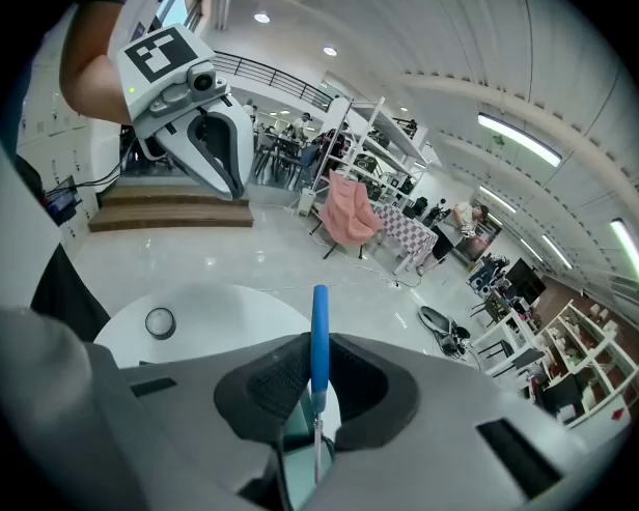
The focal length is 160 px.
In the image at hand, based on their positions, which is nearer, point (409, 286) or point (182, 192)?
point (182, 192)

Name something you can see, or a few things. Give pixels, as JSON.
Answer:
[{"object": "container", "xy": [294, 460]}, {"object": "blue handle", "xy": [318, 332]}]

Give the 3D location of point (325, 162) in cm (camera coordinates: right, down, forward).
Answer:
(15.1, -245.0, 377.5)

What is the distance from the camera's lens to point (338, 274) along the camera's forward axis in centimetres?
280.6

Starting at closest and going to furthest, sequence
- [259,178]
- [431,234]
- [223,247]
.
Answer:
[223,247] < [431,234] < [259,178]

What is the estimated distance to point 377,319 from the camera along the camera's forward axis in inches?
90.13

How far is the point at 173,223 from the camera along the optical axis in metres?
1.959

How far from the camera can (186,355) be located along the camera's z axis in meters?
0.313

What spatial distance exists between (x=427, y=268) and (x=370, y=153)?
3963mm

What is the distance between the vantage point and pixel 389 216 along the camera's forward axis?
3599 millimetres

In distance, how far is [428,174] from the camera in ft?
28.402

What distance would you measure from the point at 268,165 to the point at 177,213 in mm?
3508

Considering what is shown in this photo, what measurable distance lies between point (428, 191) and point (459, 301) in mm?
7835

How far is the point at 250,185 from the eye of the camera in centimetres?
325.4

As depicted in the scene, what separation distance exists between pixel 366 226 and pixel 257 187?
2618 mm

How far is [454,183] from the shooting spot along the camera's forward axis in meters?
7.336

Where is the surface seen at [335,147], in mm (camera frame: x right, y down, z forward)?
(432, -2892, 3729)

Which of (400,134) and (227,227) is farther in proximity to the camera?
(400,134)
